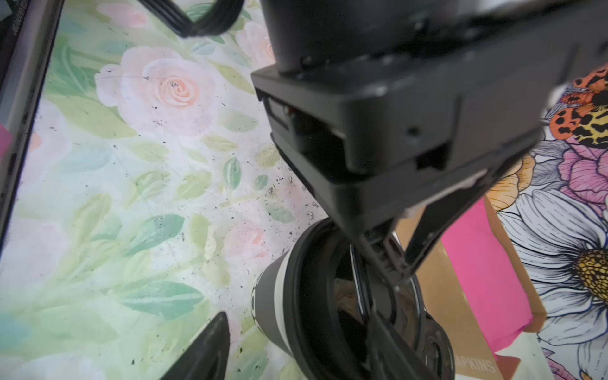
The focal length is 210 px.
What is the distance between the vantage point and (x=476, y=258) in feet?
1.05

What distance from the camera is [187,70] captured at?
24.8cm

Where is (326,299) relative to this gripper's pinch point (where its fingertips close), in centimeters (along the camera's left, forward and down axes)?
(-1.1, -0.7, -1.2)

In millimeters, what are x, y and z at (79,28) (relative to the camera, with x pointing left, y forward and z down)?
(213, 208, -155)

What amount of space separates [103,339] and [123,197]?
9.6cm

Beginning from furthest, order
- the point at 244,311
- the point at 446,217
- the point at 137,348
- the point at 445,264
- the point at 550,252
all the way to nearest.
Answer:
the point at 550,252
the point at 445,264
the point at 244,311
the point at 137,348
the point at 446,217

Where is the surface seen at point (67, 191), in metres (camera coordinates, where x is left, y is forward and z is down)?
(0.175, 0.161, -0.005)

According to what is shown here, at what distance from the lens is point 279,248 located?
22.3 centimetres

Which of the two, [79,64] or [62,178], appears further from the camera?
[79,64]

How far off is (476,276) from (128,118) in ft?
1.51

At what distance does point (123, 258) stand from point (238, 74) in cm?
23.6

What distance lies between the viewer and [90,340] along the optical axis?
0.459ft

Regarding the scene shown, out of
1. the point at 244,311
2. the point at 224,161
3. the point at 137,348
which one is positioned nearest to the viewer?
the point at 137,348

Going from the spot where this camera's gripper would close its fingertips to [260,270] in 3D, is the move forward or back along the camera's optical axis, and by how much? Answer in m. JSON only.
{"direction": "forward", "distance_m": 0.111}

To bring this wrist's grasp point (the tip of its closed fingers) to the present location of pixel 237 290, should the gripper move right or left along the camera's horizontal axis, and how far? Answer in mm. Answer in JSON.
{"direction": "left", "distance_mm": 55}

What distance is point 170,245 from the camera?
0.18 meters

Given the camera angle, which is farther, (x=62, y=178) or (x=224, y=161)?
(x=224, y=161)

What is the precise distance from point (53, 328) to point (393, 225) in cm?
20.8

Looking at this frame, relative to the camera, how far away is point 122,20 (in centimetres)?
23.2

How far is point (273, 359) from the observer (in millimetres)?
184

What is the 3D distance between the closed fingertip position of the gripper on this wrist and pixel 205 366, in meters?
0.04

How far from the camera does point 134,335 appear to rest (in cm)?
15.0

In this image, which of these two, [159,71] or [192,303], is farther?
[159,71]

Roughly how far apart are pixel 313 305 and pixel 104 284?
0.16 m

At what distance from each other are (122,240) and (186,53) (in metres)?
0.21

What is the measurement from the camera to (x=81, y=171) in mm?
169

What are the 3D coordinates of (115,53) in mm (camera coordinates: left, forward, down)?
(185, 215, -136)
